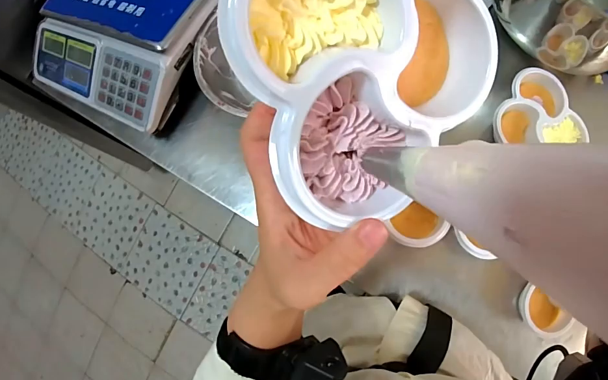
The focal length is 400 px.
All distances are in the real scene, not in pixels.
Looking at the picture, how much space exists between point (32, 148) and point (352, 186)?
5.798 ft

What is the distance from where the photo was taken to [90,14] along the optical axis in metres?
0.498

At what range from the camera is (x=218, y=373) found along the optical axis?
10.77 inches

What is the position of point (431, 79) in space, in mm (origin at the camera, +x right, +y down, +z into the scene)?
(72, -65, 217)

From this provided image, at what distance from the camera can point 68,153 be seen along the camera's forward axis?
1442 mm

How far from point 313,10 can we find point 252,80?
0.162 ft

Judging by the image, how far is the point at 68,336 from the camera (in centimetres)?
128.2

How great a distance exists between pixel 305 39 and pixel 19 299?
172.7 cm

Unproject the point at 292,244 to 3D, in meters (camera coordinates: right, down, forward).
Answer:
(-0.006, 0.028, 0.205)

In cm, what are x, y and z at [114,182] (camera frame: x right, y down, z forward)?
(-70.6, -4.5, 137.8)

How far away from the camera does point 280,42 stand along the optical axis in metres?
0.166

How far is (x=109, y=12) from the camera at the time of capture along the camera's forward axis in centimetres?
49.0

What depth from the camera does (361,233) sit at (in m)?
0.187

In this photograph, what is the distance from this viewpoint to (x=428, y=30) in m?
0.209

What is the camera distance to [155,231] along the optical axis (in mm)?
1336
